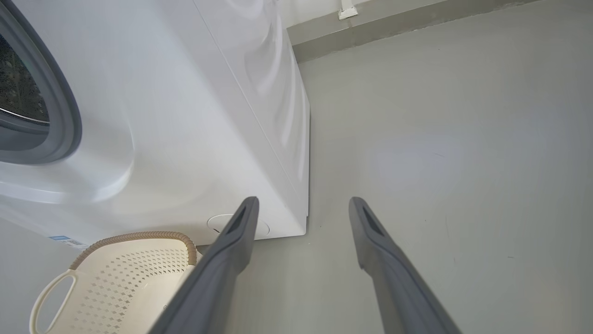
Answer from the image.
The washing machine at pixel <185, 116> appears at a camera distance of 21.3 centimeters.
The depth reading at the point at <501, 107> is 48.5 centimeters.
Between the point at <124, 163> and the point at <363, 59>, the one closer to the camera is the point at <124, 163>.
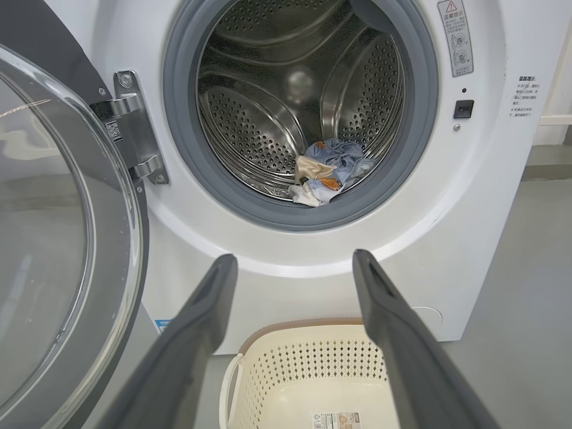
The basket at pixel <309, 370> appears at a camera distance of 53.4 centimeters.
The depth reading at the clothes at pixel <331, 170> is 48.7 centimeters.
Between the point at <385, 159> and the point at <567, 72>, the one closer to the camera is the point at <385, 159>.
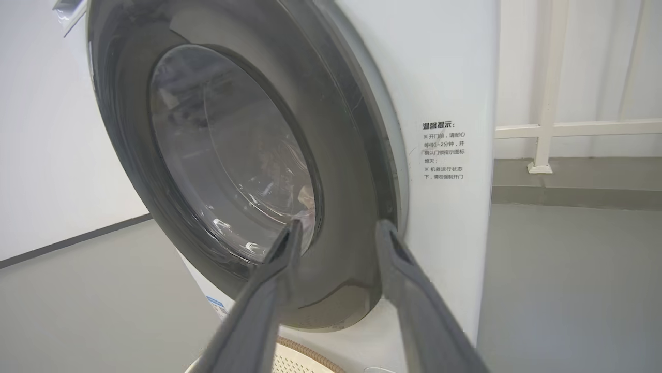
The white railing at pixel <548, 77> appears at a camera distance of 73.3 centimeters.
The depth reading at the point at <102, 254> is 124.1 centimeters.
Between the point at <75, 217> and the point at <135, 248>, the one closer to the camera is the point at <135, 248>.
